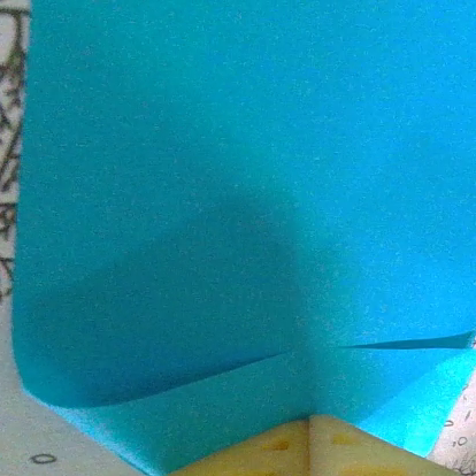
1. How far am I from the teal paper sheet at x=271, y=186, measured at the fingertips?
approx. 5.4 cm
